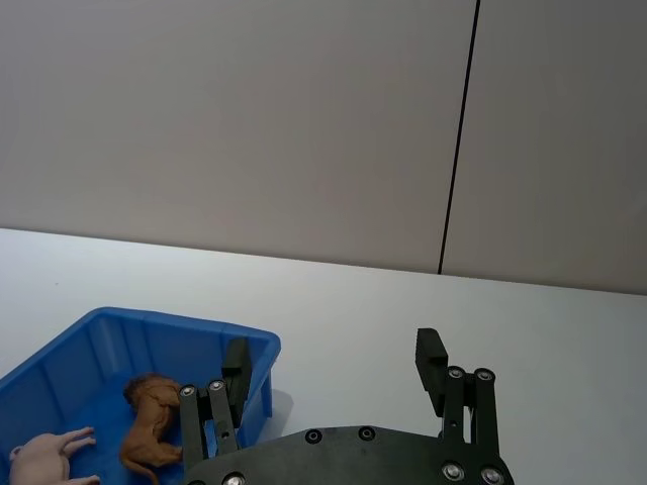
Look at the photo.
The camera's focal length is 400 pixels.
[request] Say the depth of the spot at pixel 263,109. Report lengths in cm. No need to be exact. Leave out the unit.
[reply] 52
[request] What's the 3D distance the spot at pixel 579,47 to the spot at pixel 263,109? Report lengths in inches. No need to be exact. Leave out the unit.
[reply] 14
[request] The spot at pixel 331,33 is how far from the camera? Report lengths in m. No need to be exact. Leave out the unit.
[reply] 0.46
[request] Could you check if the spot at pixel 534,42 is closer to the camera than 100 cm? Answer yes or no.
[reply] yes
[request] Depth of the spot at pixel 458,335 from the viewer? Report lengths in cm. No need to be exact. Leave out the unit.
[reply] 44
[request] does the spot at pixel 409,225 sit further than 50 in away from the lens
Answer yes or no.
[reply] no
